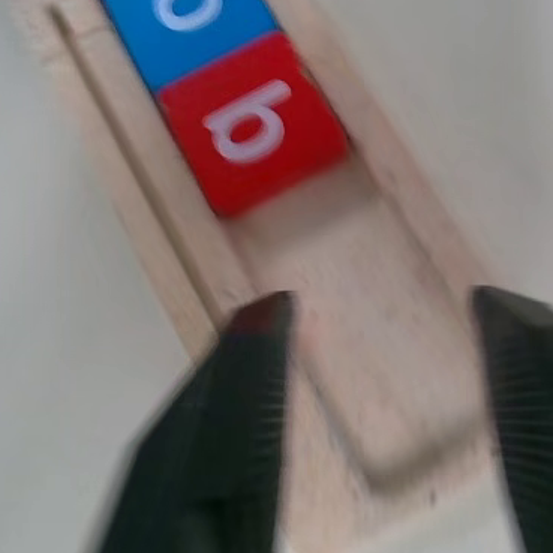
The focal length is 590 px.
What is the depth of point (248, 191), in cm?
12.5
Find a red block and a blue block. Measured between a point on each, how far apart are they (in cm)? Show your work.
Red block: pixel (255, 128), depth ≈ 12.7 cm
Blue block: pixel (186, 5), depth ≈ 13.4 cm
Offset in the image plane ≈ 3.4 cm
Depth offset = 13.4 - 12.7 = 0.7 cm
Total distance = sqrt(offset in the image plane^2 + depth offset^2) = sqrt(3.4^2 + 0.7^2) = 3.5 cm
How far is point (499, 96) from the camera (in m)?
0.141
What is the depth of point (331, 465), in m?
0.119
